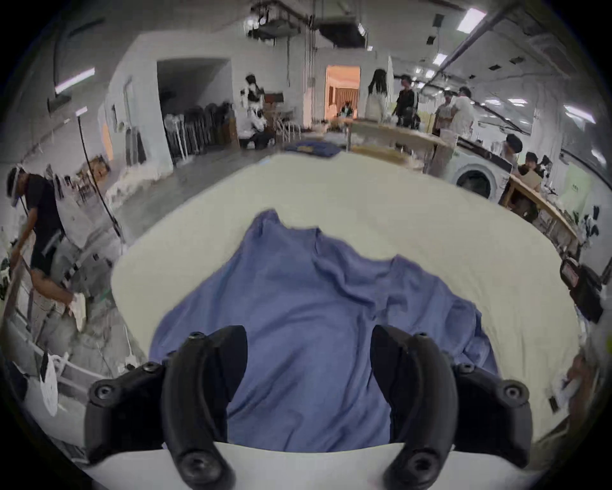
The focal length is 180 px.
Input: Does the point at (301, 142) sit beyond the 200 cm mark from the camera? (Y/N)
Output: N
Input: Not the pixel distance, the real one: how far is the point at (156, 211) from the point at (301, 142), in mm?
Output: Estimated: 1936 mm.
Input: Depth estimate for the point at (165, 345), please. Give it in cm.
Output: It's roughly 18.5 cm from the lens.
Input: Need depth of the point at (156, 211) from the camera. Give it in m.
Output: 1.664 m, roughly.
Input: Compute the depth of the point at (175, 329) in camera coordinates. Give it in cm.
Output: About 20.6 cm from the camera.
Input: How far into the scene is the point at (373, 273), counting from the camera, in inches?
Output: The camera is 11.1 in from the point at (373, 273).
